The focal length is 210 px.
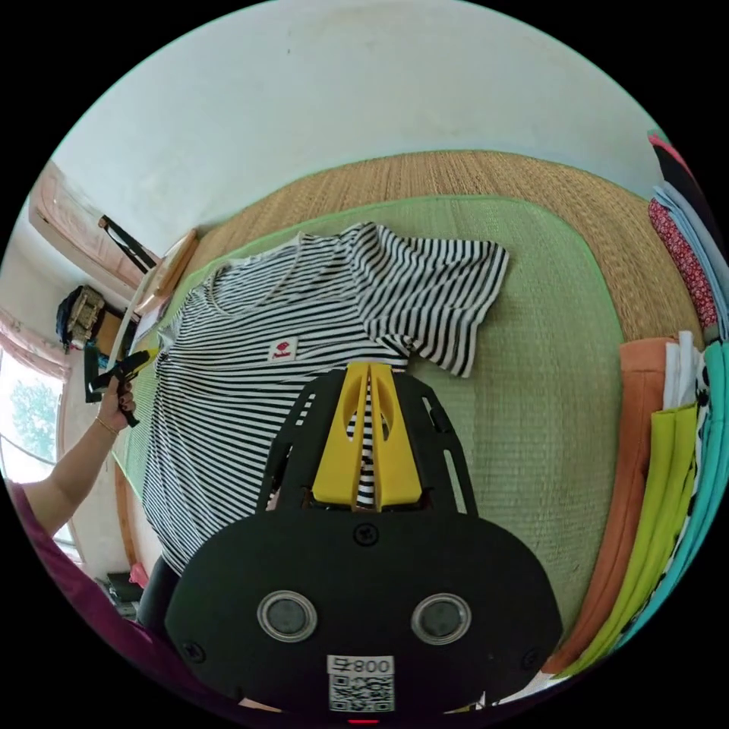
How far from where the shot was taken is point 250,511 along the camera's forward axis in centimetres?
24.5

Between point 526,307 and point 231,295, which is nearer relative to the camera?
point 526,307

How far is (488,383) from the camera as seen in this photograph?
0.685 feet

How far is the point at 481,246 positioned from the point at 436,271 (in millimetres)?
78

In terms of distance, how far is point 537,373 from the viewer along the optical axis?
0.631 ft

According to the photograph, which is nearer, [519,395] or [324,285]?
[519,395]

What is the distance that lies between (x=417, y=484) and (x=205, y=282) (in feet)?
2.35

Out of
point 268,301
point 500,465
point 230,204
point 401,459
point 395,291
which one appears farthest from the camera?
point 230,204

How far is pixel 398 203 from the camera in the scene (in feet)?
1.13

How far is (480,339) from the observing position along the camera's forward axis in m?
0.23

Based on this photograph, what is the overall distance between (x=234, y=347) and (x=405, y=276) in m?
0.33

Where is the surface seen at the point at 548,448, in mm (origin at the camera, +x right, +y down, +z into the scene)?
(189, 83, 166)

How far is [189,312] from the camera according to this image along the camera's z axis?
48.0cm

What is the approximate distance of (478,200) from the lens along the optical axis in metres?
0.29

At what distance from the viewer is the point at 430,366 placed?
0.23m

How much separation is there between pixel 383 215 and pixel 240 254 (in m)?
0.41

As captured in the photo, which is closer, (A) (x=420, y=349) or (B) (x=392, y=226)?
(A) (x=420, y=349)

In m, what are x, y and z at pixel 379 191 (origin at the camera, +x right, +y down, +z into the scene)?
(0.024, -0.394, 0.379)

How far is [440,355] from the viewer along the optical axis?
0.22 meters

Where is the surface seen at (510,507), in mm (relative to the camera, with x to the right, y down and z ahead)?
(146, 142, 161)

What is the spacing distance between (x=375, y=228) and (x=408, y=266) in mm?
107

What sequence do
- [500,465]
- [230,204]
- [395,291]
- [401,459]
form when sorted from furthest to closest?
[230,204] → [395,291] → [500,465] → [401,459]

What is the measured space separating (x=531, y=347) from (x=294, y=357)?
313 mm
